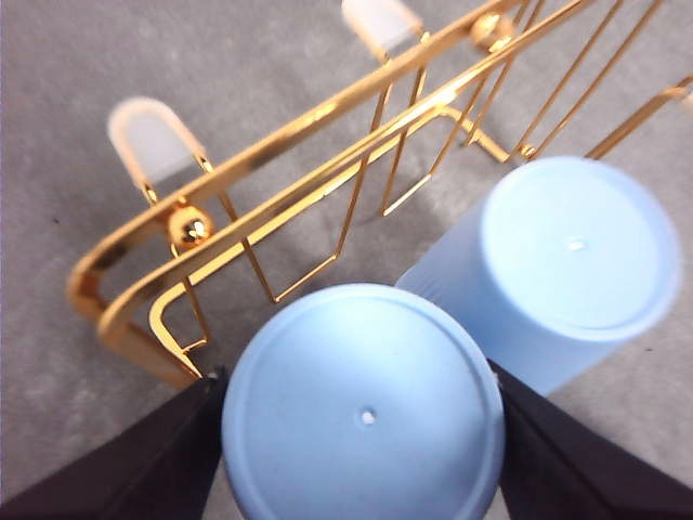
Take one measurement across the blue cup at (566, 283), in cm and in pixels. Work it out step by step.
Real size: about 5.3 cm
Edges: (483, 200), (624, 340)
Apparent size = sqrt((624 - 483)^2 + (340 - 200)^2) = 199 px
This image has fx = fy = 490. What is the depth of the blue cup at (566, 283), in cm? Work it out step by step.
Depth = focal length * real size / apparent size = 490 * 5.3 / 199 = 13.1 cm
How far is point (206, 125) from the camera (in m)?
0.31
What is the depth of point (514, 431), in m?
0.10
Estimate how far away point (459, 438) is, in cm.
9.8
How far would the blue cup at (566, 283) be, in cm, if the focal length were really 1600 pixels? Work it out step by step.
Depth = focal length * real size / apparent size = 1600 * 5.3 / 199 = 42.6 cm
